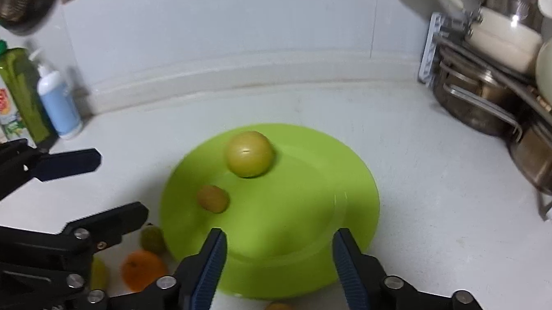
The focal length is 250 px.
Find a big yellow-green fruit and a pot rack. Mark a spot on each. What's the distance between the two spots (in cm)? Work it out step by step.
Big yellow-green fruit: pixel (249, 150), depth ≈ 25.2 cm
Pot rack: pixel (443, 28), depth ≈ 37.0 cm
Offset in the image plane ≈ 44.0 cm
Depth offset = 37.0 − 25.2 = 11.8 cm
Total distance = √(offset in the image plane² + depth offset²) = √(44.0² + 11.8²) = 45.6 cm
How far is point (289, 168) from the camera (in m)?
0.287
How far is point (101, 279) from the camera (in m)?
0.171
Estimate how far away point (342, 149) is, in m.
0.286
